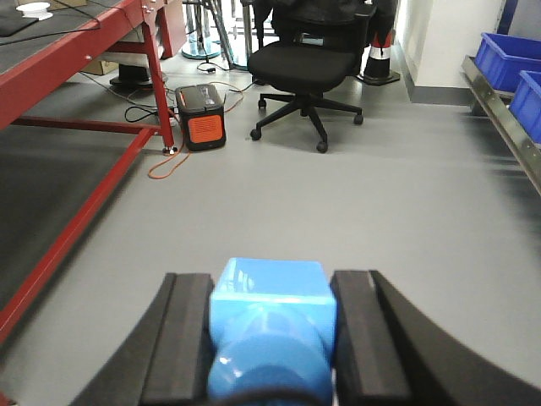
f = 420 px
### Point to a blue block, then give the depth in m.
x=270, y=304, 0.10 m

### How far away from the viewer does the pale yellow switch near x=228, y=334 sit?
not in this picture

### Which object has the greater depth, the surface at x=232, y=46 or the surface at x=210, y=150?
the surface at x=232, y=46

